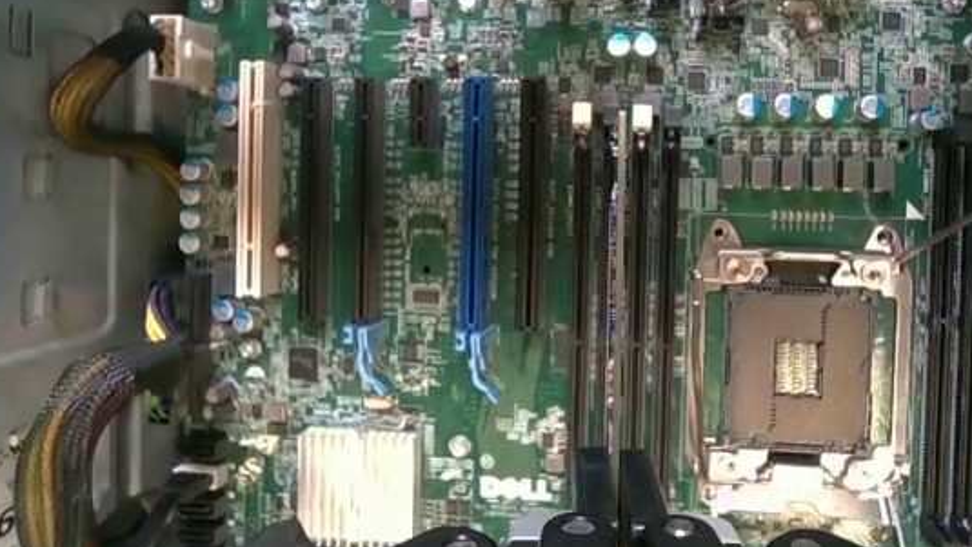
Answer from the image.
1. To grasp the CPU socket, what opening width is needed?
7.8 centimeters
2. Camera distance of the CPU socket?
25.4 centimeters
